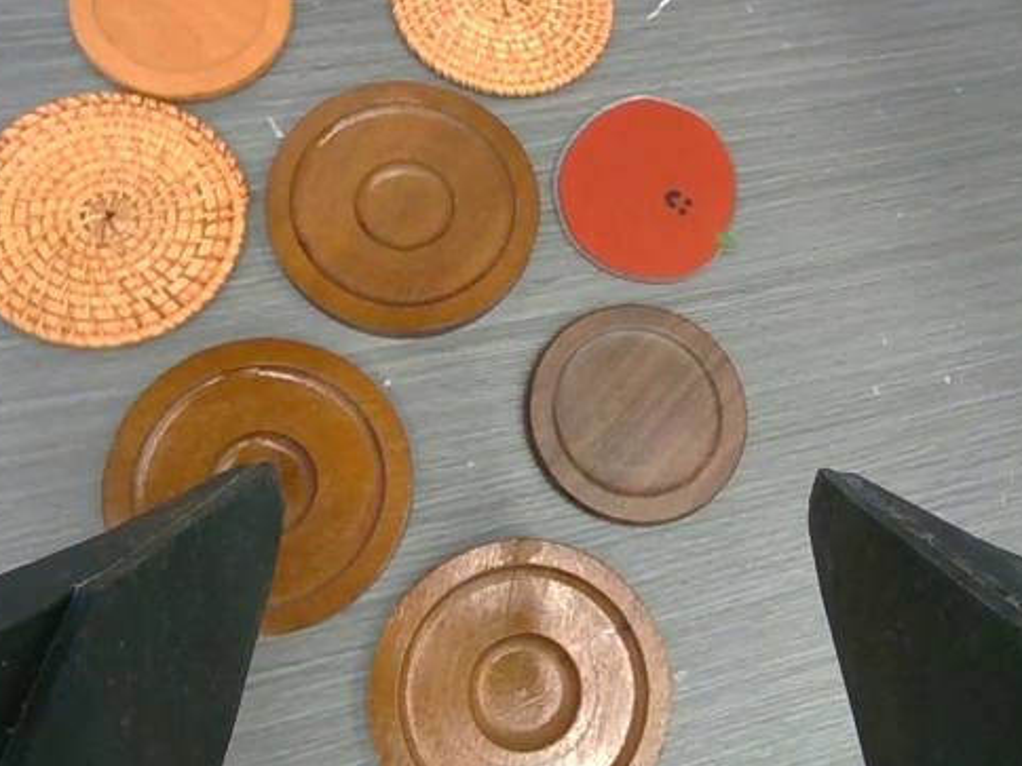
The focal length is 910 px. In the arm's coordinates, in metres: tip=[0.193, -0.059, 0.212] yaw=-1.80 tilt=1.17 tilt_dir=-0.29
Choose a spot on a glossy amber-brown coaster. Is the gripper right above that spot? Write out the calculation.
Glossy amber-brown coaster: at (518, 693)
Where the gripper would land: (470, 569)
Gap right in the image ~ 0.018 m
Gap up in the image ~ -0.043 m
Image right, in the arm's axes = (cos(yaw), sin(yaw)) = (cos(-1.80), sin(-1.80)) = (-0.227, -0.974)
Image up, in the arm's axes = (-sin(yaw), cos(yaw)) = (0.974, -0.227)
Move = gap right * image right + gap up * image up = 0.018 * (-0.227, -0.974) + (-0.043) * (0.974, -0.227) = (-0.046, -0.008) m
Goal = tip + move = (0.193, -0.059) + (-0.046, -0.008) = (0.147, -0.067) m
Distance to move = sqrt((-0.046)**2 + (-0.008)**2) = 0.047 m
Lined up (within 0.02 m)? 0.047 >= 0.02, so no
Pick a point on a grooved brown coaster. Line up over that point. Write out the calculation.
Grooved brown coaster: at (265, 399)
Where the gripper would land: (470, 569)
Gap right in the image ~ -0.078 m
Gap up in the image ~ 0.061 m
Image right, in the arm's axes = (cos(yaw), sin(yaw)) = (cos(-1.80), sin(-1.80)) = (-0.227, -0.974)
Image up, in the arm's axes = (-sin(yaw), cos(yaw)) = (0.974, -0.227)
Move = gap right * image right + gap up * image up = -0.078 * (-0.227, -0.974) + 0.061 * (0.974, -0.227) = (0.077, 0.062) m
Goal = tip + move = (0.193, -0.059) + (0.077, 0.062) = (0.270, 0.003) m
Distance to move = sqrt(0.077**2 + 0.062**2) = 0.099 m
Lined up before the move (within 0.02 m)? 0.099 >= 0.02, so no
